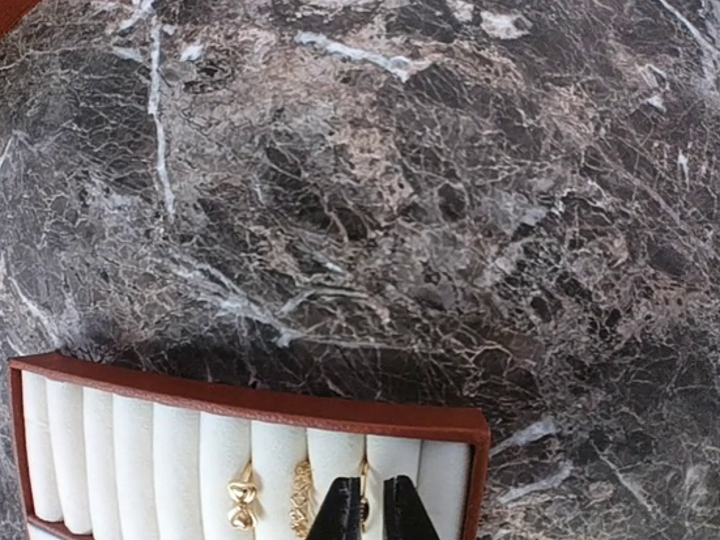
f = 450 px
Input: Judge whether the spot at column 190, row 400 lies more than 51 millimetres away from the camera. True or false?
Output: True
Input: please estimate depth for the spot at column 395, row 328
Measure in mm.
Output: Roughly 126 millimetres
Input: In this image, is the spot at column 295, row 3 over 200 millimetres away from the camera? True or false?
Output: False
Input: For this image, determine the depth of the spot at column 591, row 203. Measure in mm.
Output: Roughly 120 millimetres
Input: What is the depth value of the spot at column 491, row 162 (mm)?
Output: Roughly 125 millimetres
Input: Depth of the spot at column 600, row 30 from the viewer (mm)?
Output: Roughly 122 millimetres
Input: What depth would a depth sensor at the camera report for the spot at column 393, row 314 (mm)?
Output: Roughly 126 millimetres
